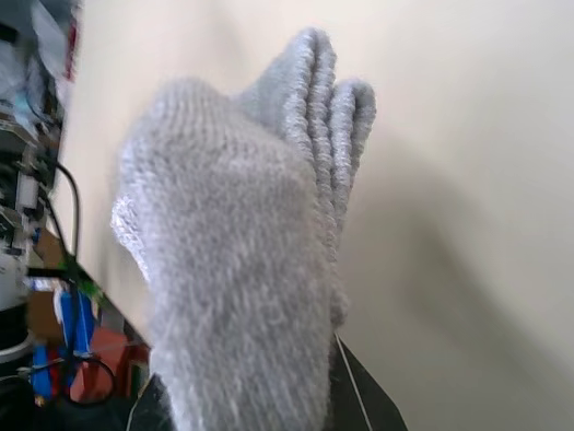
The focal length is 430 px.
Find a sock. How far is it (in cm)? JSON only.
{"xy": [221, 191], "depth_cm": 6.1}
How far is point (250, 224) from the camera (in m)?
0.060
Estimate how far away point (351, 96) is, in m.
0.086
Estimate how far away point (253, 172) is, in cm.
6.3
